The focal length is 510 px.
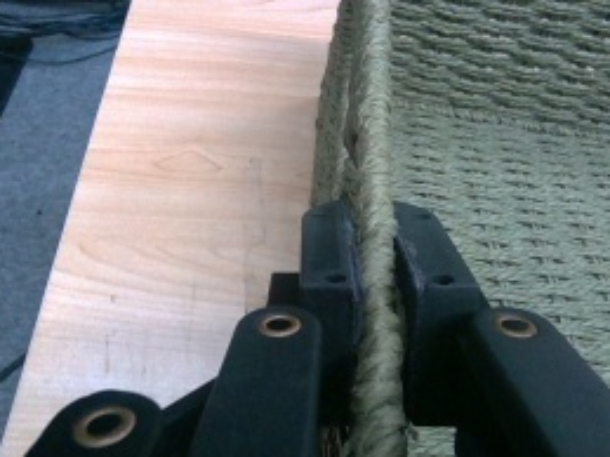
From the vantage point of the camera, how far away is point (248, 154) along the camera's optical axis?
0.253 meters

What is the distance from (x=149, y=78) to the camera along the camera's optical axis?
0.278 m

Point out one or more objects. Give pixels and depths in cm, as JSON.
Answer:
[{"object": "basket", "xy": [585, 217], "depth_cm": 24.6}]

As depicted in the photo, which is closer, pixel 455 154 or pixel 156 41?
pixel 455 154

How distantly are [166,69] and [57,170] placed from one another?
0.865m

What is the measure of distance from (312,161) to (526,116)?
124 millimetres

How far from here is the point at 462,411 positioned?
7.7 cm

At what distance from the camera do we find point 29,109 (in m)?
1.142

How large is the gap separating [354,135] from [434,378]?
0.060m

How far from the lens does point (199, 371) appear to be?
0.181 m

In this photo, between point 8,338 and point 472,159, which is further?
point 8,338

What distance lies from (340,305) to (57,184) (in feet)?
3.492

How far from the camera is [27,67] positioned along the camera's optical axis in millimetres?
1232

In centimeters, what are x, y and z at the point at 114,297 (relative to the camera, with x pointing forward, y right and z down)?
(19.4, -7.1, 2.6)

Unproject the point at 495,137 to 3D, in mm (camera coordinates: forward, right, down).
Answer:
(272, 103, -49)

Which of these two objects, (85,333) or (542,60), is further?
(542,60)

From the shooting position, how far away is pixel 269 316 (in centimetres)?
7.6

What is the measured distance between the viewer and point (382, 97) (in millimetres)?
121
